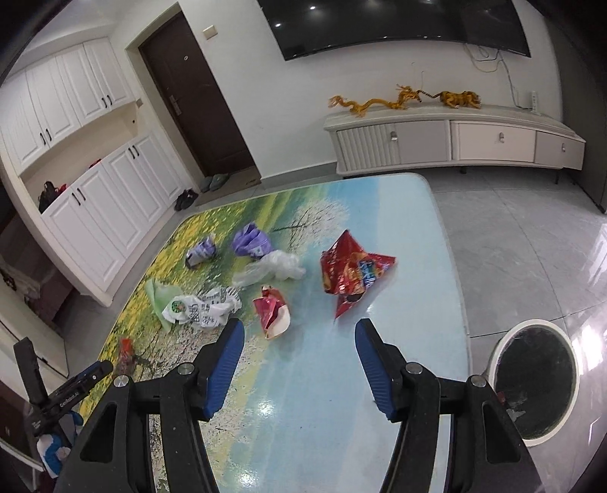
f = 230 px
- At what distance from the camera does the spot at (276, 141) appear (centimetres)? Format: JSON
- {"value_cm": 139.3}
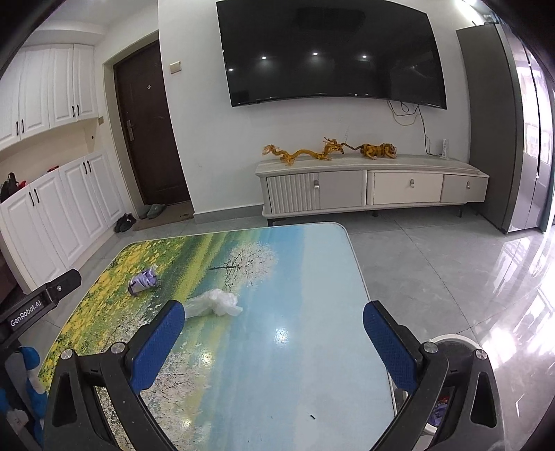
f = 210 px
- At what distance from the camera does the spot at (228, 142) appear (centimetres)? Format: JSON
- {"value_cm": 132.7}
